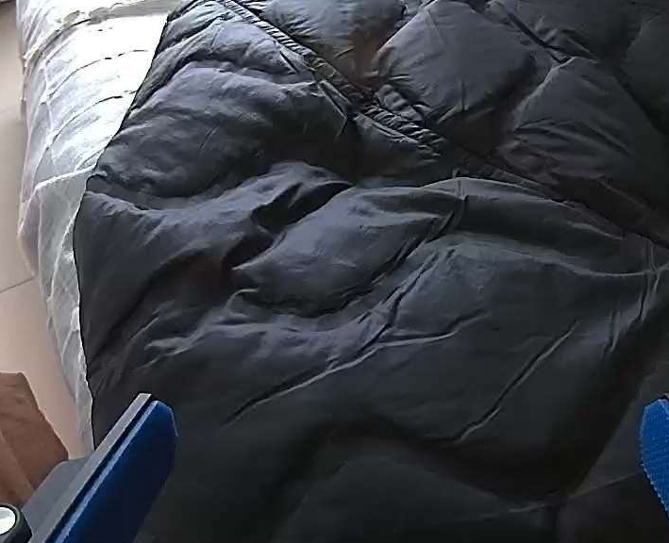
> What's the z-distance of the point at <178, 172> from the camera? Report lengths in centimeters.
Maybe 19.8 centimeters.
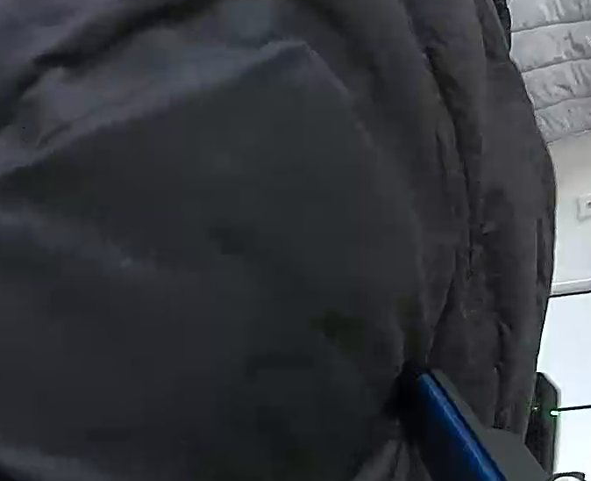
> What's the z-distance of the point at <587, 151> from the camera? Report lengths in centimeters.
Maybe 194.0 centimeters.
